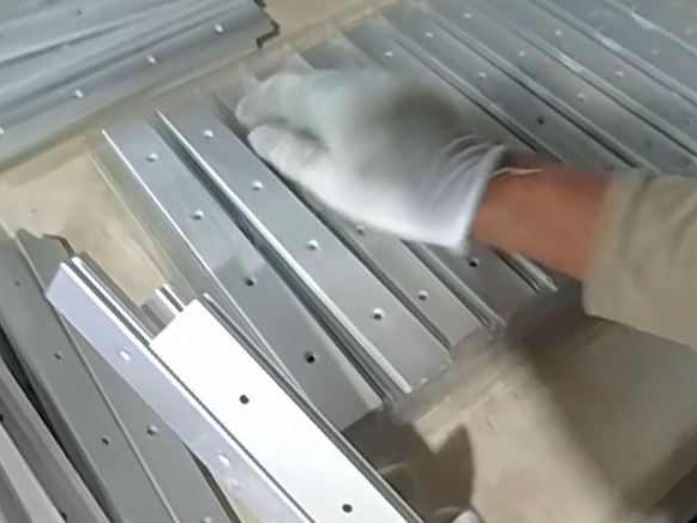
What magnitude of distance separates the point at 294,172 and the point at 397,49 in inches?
7.72

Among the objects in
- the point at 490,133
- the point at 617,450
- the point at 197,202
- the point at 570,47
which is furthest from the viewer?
the point at 570,47

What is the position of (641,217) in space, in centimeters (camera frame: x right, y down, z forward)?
(13.0, -2.0, 31.1)

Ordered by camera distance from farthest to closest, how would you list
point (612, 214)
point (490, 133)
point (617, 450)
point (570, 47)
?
point (570, 47) → point (490, 133) → point (617, 450) → point (612, 214)

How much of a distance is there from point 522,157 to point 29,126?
340mm

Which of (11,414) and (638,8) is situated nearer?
(11,414)

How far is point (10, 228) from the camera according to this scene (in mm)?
468

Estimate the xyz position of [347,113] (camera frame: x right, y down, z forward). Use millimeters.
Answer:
(-1, -73, 343)

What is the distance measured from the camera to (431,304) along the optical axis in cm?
39.9

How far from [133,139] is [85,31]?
121mm

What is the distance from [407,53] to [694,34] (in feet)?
0.720

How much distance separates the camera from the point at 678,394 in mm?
395

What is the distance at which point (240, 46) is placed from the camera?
54.2 cm

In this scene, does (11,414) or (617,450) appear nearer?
(11,414)

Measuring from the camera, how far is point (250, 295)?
38.6 cm

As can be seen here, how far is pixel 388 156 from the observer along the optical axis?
340 millimetres

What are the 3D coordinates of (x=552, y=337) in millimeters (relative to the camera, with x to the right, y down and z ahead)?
(122, 46, 418)

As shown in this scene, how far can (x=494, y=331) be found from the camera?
1.269 ft

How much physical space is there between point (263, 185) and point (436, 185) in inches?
5.06

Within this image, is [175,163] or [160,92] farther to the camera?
[160,92]

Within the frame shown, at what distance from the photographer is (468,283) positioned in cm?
40.1

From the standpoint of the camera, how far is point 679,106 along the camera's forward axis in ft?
1.575

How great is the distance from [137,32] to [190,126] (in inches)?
4.50
